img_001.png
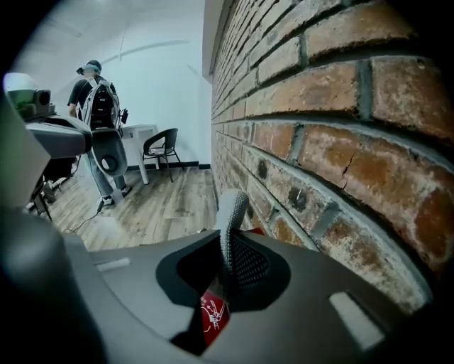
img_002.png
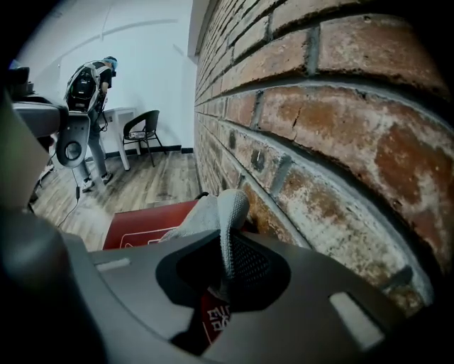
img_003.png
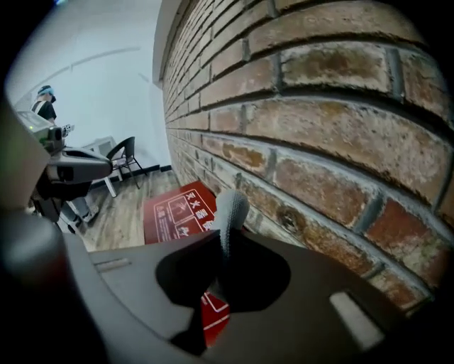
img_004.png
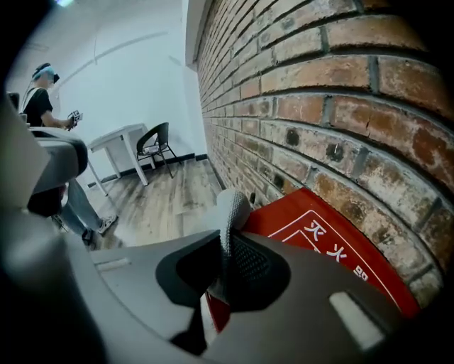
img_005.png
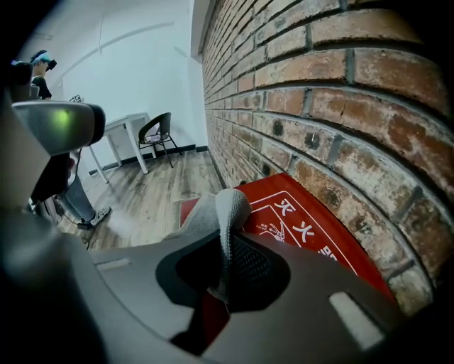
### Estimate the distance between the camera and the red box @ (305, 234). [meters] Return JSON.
{"estimate_m": 0.10}

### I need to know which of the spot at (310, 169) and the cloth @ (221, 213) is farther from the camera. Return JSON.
{"estimate": "spot at (310, 169)"}

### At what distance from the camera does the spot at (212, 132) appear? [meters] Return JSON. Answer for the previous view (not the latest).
{"estimate_m": 0.95}

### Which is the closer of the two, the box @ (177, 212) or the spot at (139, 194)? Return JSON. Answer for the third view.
{"estimate": "box @ (177, 212)"}

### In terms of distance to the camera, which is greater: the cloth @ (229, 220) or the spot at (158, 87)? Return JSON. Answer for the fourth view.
{"estimate": "spot at (158, 87)"}

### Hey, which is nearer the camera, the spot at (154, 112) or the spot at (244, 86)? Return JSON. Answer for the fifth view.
{"estimate": "spot at (244, 86)"}

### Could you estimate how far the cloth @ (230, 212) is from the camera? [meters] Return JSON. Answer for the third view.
{"estimate_m": 0.10}

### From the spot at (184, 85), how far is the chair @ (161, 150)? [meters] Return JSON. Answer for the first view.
{"estimate_m": 1.02}

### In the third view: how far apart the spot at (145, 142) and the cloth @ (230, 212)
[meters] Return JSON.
{"estimate_m": 2.01}

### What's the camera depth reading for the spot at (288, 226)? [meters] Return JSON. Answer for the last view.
{"estimate_m": 0.11}

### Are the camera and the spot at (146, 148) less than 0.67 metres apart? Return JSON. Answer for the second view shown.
{"estimate": false}

